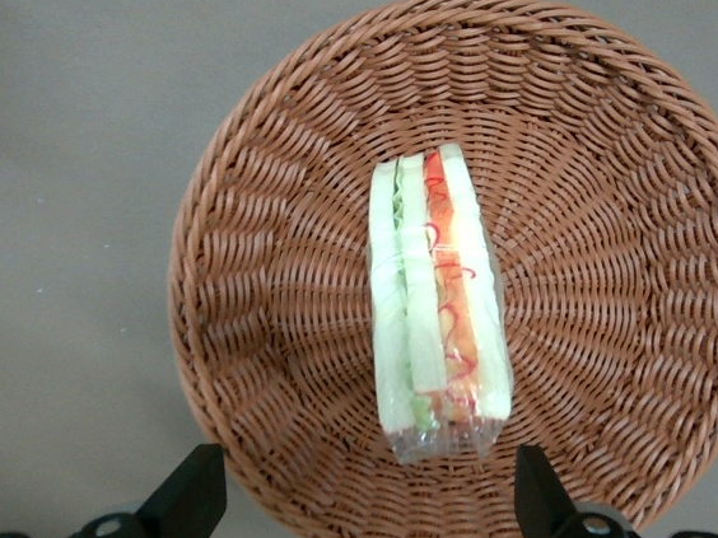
Fingertips: closer than 6 inches to the reddish-brown woven basket at pixel (637, 238)?
Answer: no
In the wrist view, how should the gripper be shifted to sit in line with the sandwich at pixel (436, 308)?
Answer: 0.9 inches right and 1.7 inches up in the tool frame.
What depth would a depth sensor at the camera report for the sandwich at pixel (436, 308)?
Answer: 7.5 inches, roughly.
